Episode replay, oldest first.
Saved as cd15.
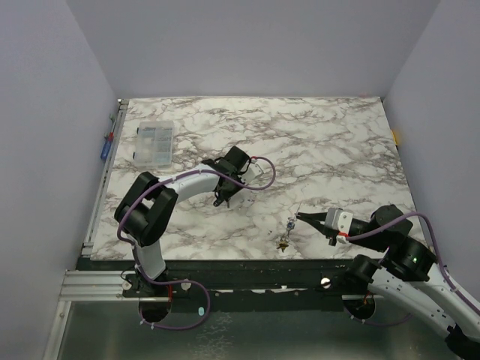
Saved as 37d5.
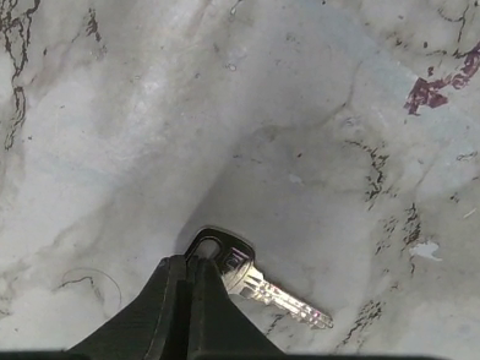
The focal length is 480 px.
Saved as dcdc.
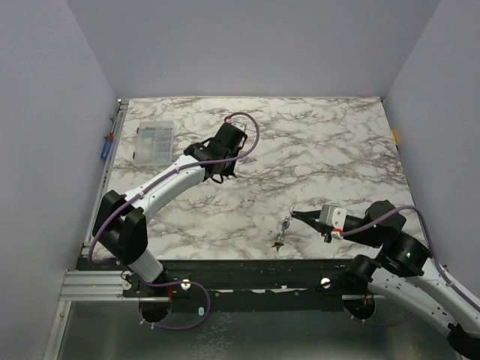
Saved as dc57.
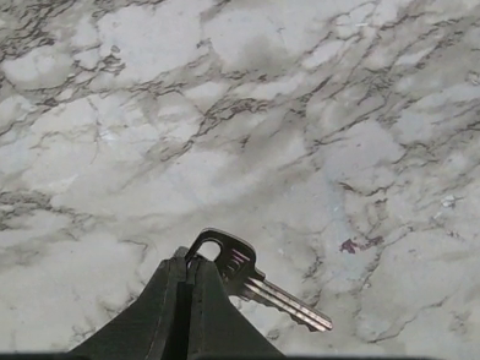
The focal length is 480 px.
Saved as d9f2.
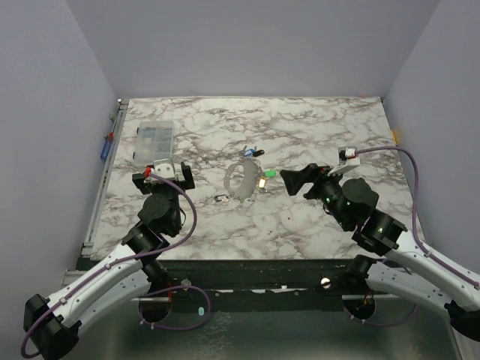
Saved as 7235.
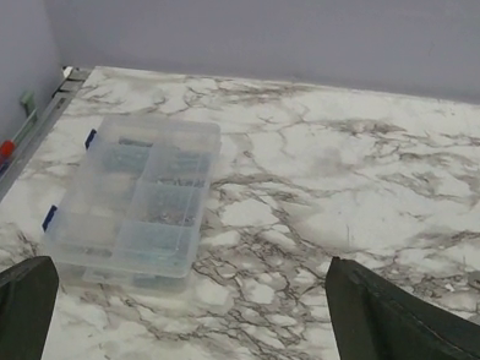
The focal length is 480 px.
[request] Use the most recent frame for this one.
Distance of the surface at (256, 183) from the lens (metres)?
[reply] 0.532 meters.
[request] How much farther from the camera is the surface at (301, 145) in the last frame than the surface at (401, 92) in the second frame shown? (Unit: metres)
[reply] 0.460 meters.
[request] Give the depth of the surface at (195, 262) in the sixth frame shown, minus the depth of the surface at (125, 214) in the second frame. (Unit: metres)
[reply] 0.303 meters.
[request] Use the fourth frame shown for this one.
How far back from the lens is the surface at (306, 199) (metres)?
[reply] 0.278 meters.
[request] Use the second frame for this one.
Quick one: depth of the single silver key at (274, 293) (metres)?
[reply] 0.154 meters.
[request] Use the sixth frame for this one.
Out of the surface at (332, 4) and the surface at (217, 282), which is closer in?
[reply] The surface at (217, 282).
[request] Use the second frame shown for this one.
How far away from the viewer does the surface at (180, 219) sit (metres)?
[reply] 0.147 meters.
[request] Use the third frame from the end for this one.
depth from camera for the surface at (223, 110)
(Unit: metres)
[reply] 0.271 meters.
